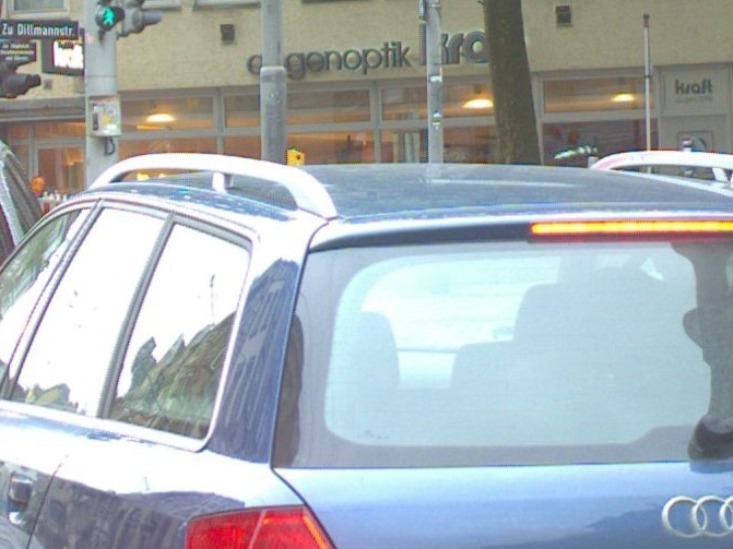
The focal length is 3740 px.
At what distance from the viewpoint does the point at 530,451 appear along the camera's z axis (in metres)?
5.53

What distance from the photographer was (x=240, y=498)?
18.5ft

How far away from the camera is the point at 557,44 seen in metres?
50.4

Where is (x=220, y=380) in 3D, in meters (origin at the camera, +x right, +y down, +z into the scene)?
(-0.24, 0.17, 6.13)

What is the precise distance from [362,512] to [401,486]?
134 millimetres

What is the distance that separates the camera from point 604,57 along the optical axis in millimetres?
57793

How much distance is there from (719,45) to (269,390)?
51.9m

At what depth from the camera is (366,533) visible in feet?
17.7

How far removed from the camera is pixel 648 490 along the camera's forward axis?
542 cm

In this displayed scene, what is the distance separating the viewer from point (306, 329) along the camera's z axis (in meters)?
5.68

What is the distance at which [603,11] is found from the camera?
57736 millimetres

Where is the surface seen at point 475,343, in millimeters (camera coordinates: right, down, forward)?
(163, 102, 5570)

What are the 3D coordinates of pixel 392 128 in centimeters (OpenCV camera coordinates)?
(42, -232, 5983)

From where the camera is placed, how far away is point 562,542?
5366 mm
